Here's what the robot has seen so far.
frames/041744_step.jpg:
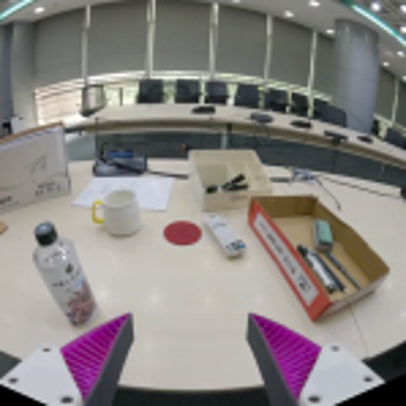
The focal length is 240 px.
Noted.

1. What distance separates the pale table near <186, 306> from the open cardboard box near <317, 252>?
0.339 m
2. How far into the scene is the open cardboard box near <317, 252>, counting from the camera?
0.521 m
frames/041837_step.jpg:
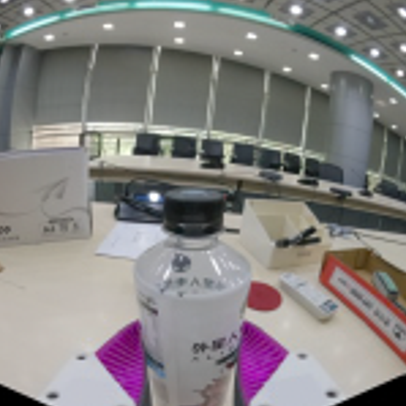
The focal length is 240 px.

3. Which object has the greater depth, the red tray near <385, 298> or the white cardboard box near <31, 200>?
The white cardboard box
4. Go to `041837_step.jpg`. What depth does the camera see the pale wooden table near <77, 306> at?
0.314 m
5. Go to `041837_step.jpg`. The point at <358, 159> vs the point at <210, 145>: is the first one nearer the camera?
Yes
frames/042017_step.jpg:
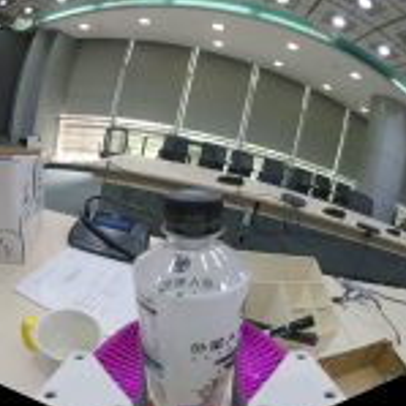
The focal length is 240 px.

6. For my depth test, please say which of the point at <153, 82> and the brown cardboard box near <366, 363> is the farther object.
The point at <153, 82>
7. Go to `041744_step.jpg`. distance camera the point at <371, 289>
0.407 m
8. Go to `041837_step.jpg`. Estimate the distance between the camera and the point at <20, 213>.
0.431 m
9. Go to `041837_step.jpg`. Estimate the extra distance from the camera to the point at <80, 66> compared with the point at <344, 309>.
3.619 m
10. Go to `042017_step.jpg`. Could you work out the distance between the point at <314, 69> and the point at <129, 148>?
4.047 m
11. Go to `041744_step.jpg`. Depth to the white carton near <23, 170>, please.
0.606 m
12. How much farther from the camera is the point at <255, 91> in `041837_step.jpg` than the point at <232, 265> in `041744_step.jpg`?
4.504 m
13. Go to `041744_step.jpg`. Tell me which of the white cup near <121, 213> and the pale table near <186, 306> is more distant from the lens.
The white cup
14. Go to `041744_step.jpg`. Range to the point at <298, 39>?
4.140 m
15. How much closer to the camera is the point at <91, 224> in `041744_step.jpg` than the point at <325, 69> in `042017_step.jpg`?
2.837 m
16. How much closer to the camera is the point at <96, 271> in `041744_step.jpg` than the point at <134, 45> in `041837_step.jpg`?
3.747 m
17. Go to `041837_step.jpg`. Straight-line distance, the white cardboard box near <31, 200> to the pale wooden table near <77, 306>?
0.290 m
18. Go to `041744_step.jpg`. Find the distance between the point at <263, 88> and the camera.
4.803 m
